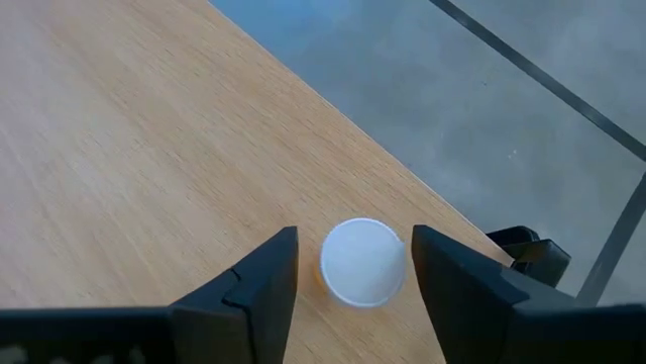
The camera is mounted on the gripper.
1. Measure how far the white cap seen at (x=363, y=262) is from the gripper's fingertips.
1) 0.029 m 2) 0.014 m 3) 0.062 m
2) 0.014 m
